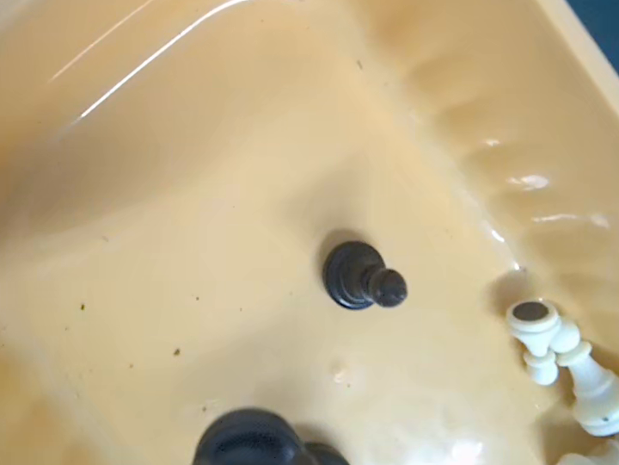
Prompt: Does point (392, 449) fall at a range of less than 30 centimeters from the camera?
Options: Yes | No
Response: Yes

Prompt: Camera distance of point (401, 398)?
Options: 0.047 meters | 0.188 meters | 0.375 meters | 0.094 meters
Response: 0.188 meters

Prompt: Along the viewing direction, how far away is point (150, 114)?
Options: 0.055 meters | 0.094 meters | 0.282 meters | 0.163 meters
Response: 0.163 meters

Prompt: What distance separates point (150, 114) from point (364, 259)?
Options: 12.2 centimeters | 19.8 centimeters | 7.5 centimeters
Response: 7.5 centimeters

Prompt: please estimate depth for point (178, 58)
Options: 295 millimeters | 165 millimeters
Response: 165 millimeters

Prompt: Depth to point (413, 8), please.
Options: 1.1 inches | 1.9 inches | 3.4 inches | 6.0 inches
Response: 6.0 inches

